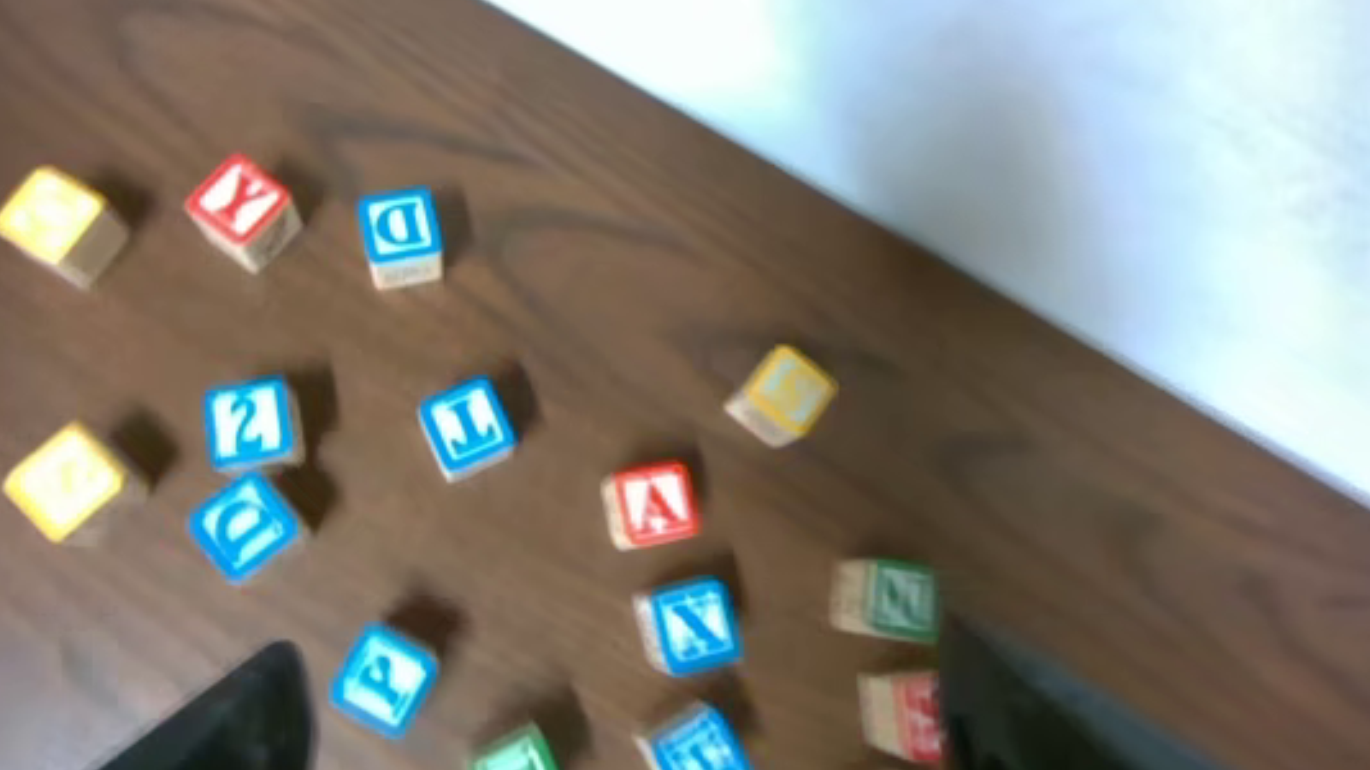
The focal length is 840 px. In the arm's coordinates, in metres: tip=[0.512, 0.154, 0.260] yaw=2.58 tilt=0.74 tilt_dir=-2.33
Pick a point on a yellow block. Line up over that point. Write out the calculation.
Yellow block: pixel (65, 481)
Spot straight below the gripper: (493, 661)
Offset right in the picture ≈ -0.161 m
Offset up in the picture ≈ 0.062 m
Picture right, in the arm's axes = (cos(yaw), sin(yaw)) = (cos(2.58), sin(2.58)) = (-0.846, 0.533)
Picture up, in the arm's axes = (-sin(yaw), cos(yaw)) = (-0.533, -0.846)
Move = offset right × picture right + offset up × picture up = -0.161 × (-0.846, 0.533) + 0.062 × (-0.533, -0.846) = (0.103, -0.138) m
New position = tip + move = (0.512, 0.154) + (0.103, -0.138) = (0.615, 0.016) m
Length of the move = √(0.103² + (-0.138)²) = 0.172 m
Lined up before the move (within 0.02 m)? 0.172 ≥ 0.02, so no
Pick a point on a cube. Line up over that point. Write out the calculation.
Cube: pixel (55, 222)
Spot straight below the gripper: (493, 661)
Offset right in the picture ≈ -0.179 m
Offset up in the picture ≈ 0.163 m
Picture right, in the arm's axes = (cos(yaw), sin(yaw)) = (cos(2.58), sin(2.58)) = (-0.846, 0.533)
Picture up, in the arm's axes = (-sin(yaw), cos(yaw)) = (-0.533, -0.846)
Move = offset right × picture right + offset up × picture up = -0.179 × (-0.846, 0.533) + 0.163 × (-0.533, -0.846) = (0.065, -0.233) m
New position = tip + move = (0.512, 0.154) + (0.065, -0.233) = (0.577, -0.079) m
Length of the move = √(0.065² + (-0.233)²) = 0.242 m
Lined up before the move (within 0.02 m)? 0.242 ≥ 0.02, so no
